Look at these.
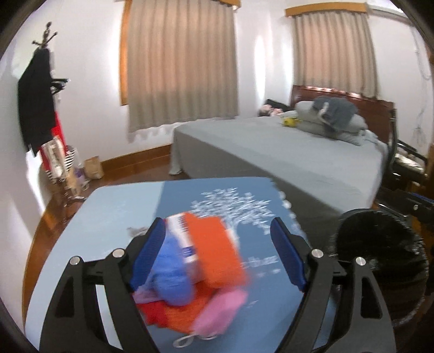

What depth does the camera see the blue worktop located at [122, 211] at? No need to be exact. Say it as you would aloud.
Thirty-eight centimetres.
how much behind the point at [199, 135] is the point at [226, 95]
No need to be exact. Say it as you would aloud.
Ninety-nine centimetres.
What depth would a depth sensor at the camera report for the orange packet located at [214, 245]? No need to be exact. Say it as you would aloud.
Twenty-one centimetres.
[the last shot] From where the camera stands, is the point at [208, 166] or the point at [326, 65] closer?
The point at [208, 166].
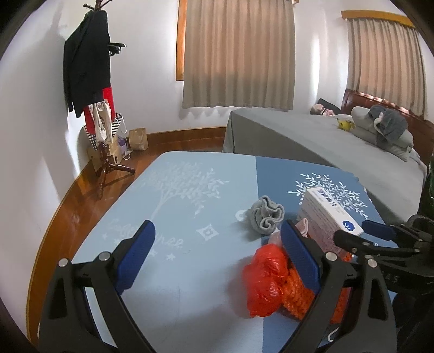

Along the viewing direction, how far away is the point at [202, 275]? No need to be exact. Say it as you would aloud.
Eighteen centimetres.
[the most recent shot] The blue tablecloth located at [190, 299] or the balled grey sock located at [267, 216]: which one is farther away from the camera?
The balled grey sock.
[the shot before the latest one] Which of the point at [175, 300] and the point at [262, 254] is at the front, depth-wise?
The point at [175, 300].
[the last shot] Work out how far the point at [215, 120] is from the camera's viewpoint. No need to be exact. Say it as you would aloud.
Two hundred twelve centimetres.
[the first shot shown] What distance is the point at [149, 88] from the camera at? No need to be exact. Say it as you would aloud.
One hundred seventy centimetres.
